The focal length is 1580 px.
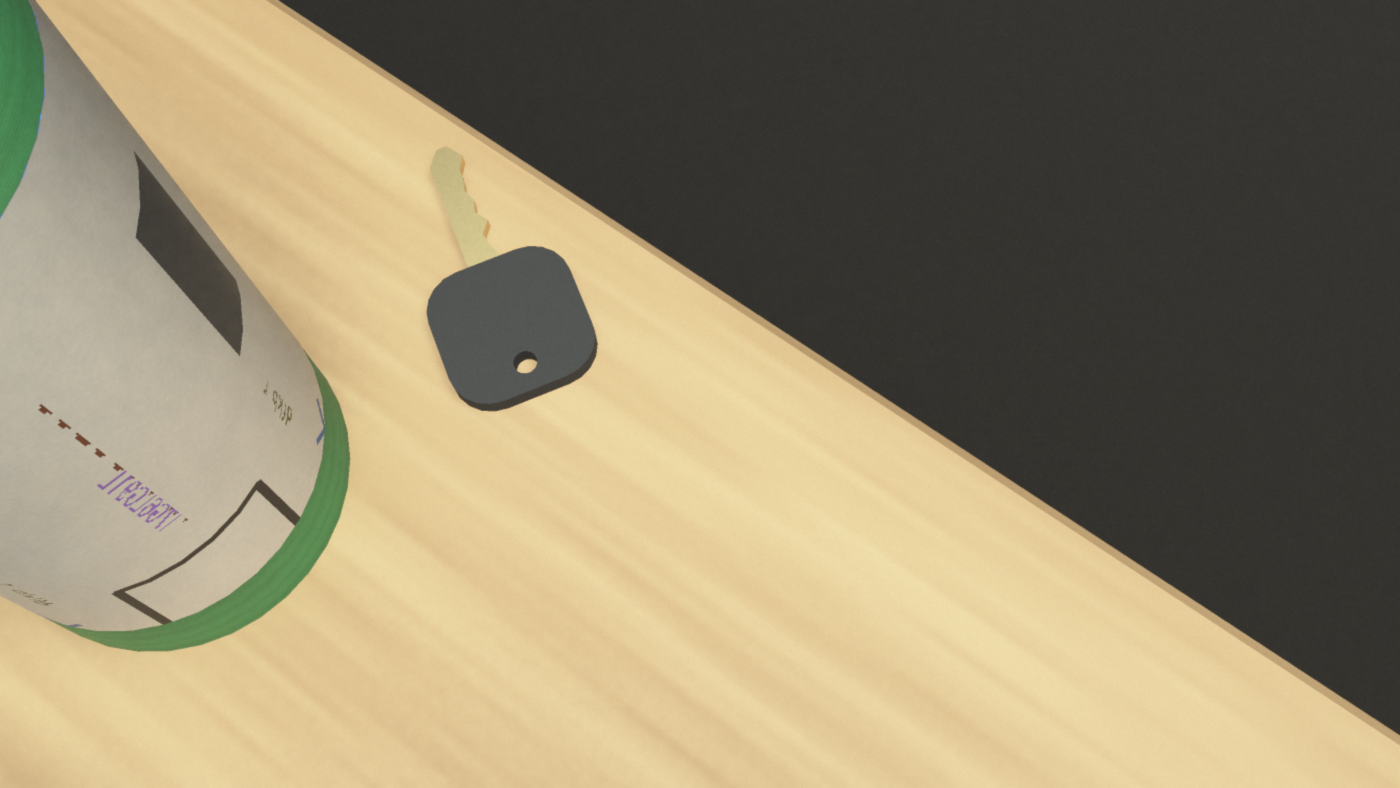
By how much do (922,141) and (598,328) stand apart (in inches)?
12.89

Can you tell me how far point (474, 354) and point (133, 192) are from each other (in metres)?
0.090

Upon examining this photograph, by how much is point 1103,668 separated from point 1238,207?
0.904 feet

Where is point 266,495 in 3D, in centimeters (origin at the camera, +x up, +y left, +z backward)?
(-1.5, 6.3, -22.9)

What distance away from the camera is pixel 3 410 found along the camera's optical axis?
170mm

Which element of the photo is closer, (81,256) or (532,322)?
(81,256)

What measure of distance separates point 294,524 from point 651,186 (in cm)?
55.6

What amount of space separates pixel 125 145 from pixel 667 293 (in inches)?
4.25

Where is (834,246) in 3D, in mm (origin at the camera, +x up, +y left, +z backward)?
(65, -60, -697)

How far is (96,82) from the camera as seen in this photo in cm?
18.0

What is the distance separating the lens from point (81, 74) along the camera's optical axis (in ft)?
0.564

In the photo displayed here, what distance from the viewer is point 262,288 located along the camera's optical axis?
275 mm

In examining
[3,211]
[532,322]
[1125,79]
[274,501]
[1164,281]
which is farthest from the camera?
[1164,281]

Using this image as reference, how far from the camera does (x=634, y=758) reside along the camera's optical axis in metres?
0.241

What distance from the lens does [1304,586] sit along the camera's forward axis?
66.9 cm

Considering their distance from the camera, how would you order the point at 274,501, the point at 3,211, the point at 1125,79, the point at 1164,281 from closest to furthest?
1. the point at 3,211
2. the point at 274,501
3. the point at 1125,79
4. the point at 1164,281

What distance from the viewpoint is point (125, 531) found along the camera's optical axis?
0.206 meters

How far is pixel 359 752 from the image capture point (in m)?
0.244

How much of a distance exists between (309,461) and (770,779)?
8.5 cm

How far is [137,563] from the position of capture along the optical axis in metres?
0.215

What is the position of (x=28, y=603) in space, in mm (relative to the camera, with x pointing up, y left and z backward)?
(-30, 96, -225)

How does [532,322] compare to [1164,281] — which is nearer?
[532,322]

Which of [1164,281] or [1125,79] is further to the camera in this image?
[1164,281]
